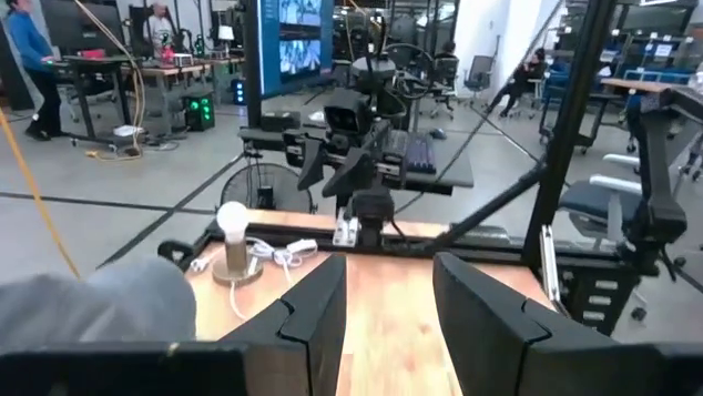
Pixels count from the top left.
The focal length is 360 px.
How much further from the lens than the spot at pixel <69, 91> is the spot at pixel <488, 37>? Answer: The spot at pixel <488, 37> is farther by 0.85 m.
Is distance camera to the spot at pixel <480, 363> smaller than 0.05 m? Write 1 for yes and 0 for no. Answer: 0
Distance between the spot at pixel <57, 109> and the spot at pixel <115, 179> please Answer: Around 1.66 m.
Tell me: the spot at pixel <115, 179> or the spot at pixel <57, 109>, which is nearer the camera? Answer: Should be the spot at pixel <115, 179>.
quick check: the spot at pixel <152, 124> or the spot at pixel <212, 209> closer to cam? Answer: The nearer one is the spot at pixel <212, 209>.
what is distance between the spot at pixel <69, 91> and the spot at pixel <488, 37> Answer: Around 5.30 m.
